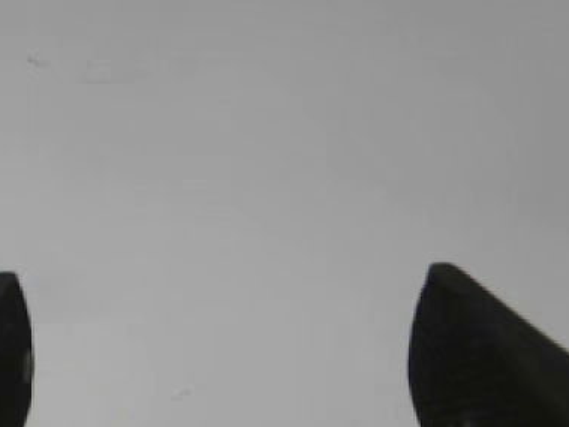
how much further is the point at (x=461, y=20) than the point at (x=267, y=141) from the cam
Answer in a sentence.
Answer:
With the point at (x=267, y=141) set to zero depth, the point at (x=461, y=20) sits at 2.8 in.
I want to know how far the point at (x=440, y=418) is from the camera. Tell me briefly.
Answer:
The point at (x=440, y=418) is at a depth of 4.5 in.
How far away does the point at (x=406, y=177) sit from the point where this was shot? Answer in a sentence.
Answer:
The point at (x=406, y=177) appears at a camera distance of 15.8 in.
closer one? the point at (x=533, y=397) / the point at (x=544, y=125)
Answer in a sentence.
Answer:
Of the point at (x=544, y=125) and the point at (x=533, y=397), the one nearer the lens is the point at (x=533, y=397).
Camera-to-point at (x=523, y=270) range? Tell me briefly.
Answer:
The depth at the point at (x=523, y=270) is 14.8 in.
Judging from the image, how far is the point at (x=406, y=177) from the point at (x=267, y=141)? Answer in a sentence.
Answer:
The 3D distance between the point at (x=406, y=177) and the point at (x=267, y=141) comes to 3.1 in.
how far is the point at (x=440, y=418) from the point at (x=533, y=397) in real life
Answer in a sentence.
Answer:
The distance of the point at (x=533, y=397) from the point at (x=440, y=418) is about 1.2 in.
